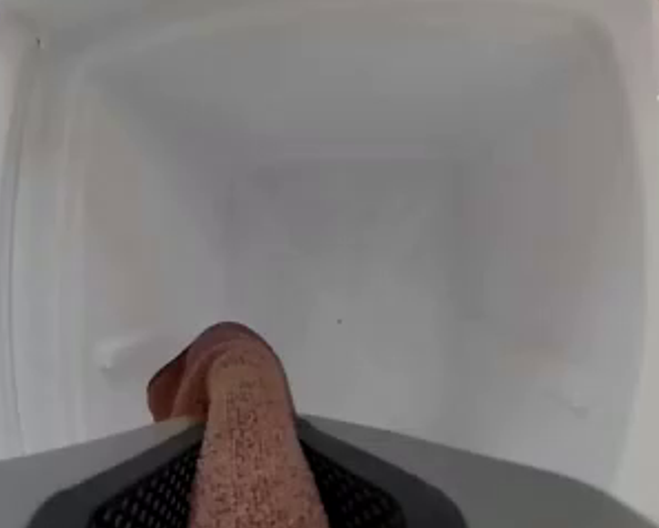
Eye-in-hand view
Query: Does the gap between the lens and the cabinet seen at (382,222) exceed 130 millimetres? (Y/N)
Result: Y
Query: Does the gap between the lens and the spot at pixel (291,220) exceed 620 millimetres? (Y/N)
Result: N
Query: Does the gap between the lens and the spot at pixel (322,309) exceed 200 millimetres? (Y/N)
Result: Y
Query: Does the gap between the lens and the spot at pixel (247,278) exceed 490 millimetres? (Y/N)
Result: N
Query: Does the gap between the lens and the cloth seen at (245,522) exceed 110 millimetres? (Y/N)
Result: N
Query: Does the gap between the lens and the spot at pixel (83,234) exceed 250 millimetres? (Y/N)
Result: N
